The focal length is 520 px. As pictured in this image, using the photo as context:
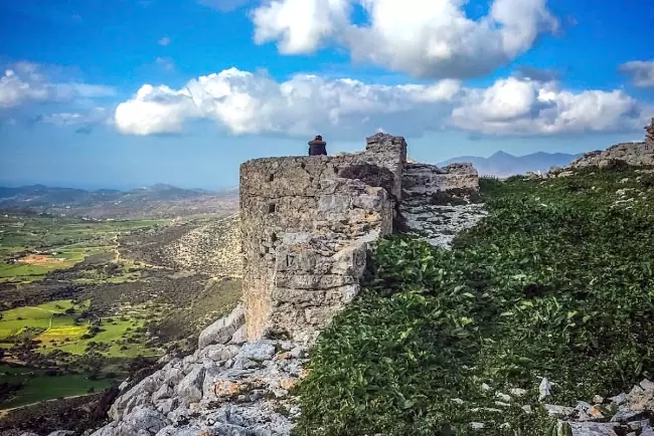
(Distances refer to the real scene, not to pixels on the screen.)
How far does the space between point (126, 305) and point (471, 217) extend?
46.9 m

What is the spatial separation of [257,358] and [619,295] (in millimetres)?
5961

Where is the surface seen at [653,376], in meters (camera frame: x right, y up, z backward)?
(4.08, -1.98, -6.55)

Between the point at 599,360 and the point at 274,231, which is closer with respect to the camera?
the point at 599,360

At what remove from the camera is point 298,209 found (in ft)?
46.9

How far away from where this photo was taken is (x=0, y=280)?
6412 centimetres

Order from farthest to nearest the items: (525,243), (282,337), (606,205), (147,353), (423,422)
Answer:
(147,353) > (606,205) > (525,243) > (282,337) > (423,422)

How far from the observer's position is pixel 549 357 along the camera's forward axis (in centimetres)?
728

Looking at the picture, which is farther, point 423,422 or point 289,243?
point 289,243

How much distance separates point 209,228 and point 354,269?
62503mm

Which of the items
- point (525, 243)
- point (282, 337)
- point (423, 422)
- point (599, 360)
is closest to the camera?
point (423, 422)

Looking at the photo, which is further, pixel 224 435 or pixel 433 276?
pixel 433 276

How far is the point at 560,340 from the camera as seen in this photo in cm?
762

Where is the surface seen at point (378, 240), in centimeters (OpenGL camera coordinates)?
(106, -46, -1073)

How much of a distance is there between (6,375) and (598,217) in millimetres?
36897

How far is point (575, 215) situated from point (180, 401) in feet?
33.9

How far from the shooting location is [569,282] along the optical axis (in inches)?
368

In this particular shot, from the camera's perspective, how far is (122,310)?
5241 centimetres

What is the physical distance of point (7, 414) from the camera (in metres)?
26.4

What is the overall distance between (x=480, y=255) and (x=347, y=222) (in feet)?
9.53

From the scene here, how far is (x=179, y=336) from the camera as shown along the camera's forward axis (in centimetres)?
3872

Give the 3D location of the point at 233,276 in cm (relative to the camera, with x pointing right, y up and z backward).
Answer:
(-863, -546, -4853)

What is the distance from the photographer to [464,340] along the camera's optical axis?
26.0 feet
